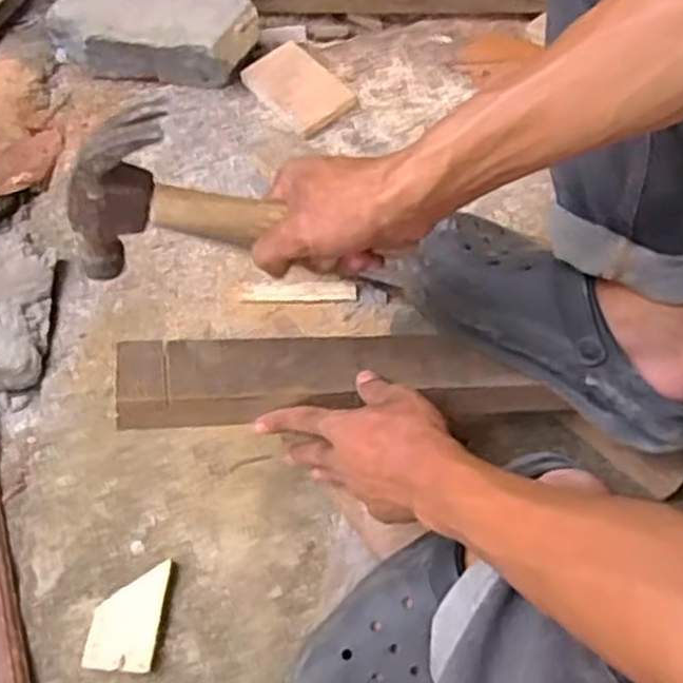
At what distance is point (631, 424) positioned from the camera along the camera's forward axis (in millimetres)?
598

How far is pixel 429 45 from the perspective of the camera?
3.130 ft

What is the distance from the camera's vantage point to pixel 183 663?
2.210 feet

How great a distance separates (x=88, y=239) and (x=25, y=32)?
2.043 feet

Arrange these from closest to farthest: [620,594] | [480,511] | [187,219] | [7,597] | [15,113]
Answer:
1. [620,594]
2. [480,511]
3. [187,219]
4. [7,597]
5. [15,113]

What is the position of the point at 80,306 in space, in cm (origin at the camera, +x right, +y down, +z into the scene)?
(-25.9, -3.5, 81.3)

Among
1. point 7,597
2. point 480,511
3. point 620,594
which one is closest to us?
point 620,594

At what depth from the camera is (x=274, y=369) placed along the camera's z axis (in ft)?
2.00

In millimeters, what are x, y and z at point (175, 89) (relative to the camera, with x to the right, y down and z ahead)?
(-186, -284, 911)

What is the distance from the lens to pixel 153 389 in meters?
0.58

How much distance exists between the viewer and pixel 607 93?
0.41 metres

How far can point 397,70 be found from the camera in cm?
93.8

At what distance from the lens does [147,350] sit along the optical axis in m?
0.60

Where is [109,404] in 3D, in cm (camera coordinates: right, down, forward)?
(-21.8, 5.8, 77.1)

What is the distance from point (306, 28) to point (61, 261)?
40.9cm

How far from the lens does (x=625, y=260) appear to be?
544mm

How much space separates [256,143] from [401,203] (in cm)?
45.0

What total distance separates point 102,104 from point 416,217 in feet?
1.88

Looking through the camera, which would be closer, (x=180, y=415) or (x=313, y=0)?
(x=180, y=415)

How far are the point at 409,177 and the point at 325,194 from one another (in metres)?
0.05

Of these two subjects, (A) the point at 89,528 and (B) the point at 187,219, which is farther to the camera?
(A) the point at 89,528

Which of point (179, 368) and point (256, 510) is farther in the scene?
point (256, 510)

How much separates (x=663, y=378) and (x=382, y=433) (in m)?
0.22
